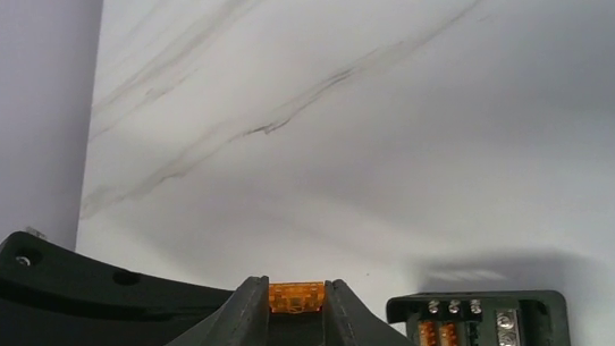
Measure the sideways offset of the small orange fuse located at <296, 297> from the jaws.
right: 3 mm
